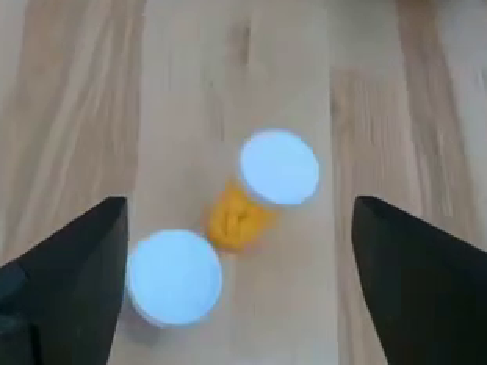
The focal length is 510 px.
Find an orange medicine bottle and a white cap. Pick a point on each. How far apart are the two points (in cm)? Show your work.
Orange medicine bottle: at (274, 184), depth ≈ 15.9 cm
White cap: at (173, 263), depth ≈ 14.0 cm
Gap across the image ≈ 3.7 cm
Depth gap = 15.9 − 14.0 = 1.9 cm
Distance = √(gap across the image² + depth gap²) = √(3.7² + 1.9²) = 4.2 cm
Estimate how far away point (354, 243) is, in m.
0.098
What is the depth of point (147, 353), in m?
0.184
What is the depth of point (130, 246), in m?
0.202
